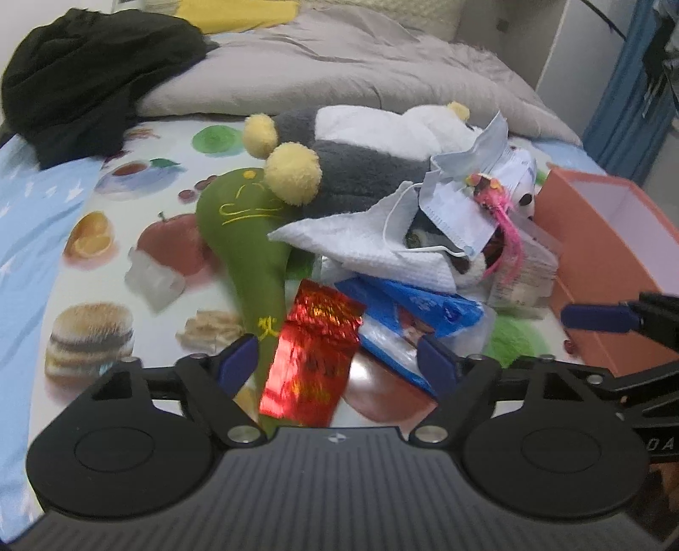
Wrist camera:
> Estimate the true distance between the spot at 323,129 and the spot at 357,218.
10.8 cm.
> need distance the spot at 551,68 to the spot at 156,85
203.3 cm.
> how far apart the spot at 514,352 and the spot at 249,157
38.3 cm.
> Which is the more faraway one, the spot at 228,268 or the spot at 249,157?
The spot at 249,157.
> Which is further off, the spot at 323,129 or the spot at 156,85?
The spot at 156,85.
